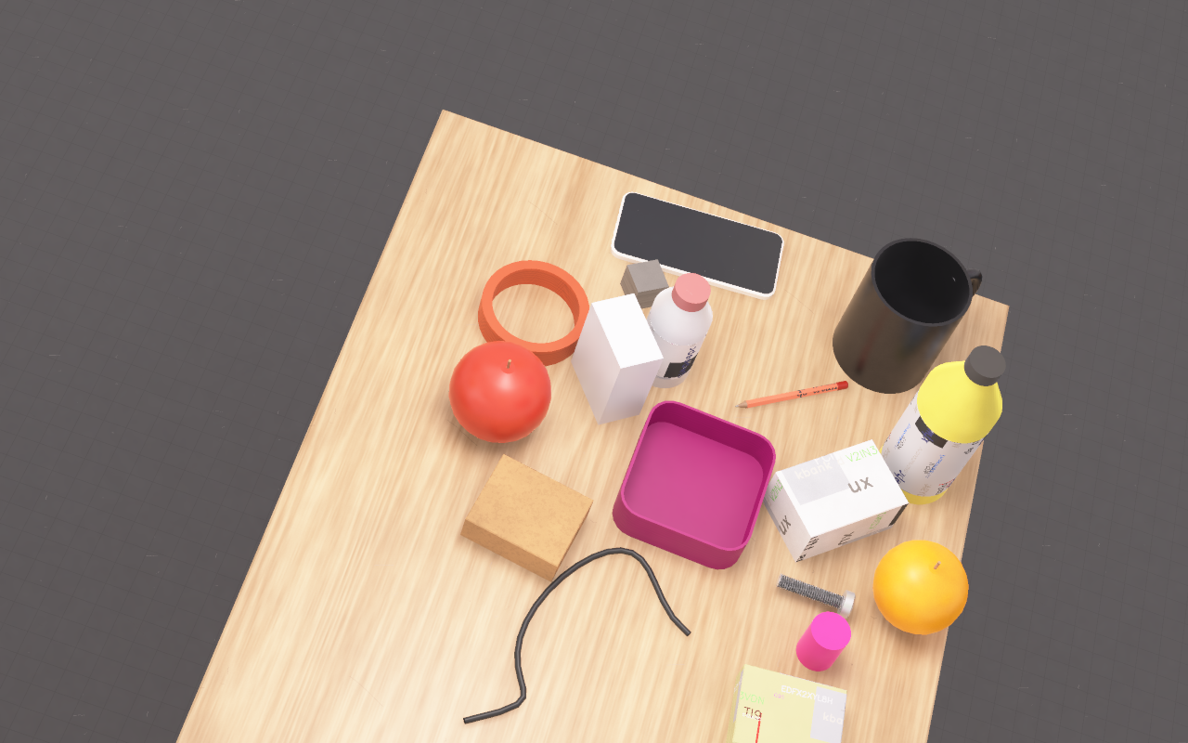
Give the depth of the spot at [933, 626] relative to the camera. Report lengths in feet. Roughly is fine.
5ft
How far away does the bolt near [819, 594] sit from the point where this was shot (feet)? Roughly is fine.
5ft
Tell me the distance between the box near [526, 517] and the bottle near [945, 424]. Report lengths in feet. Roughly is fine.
1ft
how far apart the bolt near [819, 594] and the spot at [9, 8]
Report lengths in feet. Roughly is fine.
6ft
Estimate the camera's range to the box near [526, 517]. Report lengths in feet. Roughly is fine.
5ft
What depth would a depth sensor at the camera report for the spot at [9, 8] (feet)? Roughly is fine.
10ft
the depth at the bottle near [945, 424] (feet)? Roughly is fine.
5ft
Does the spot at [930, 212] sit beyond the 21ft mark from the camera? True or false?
false
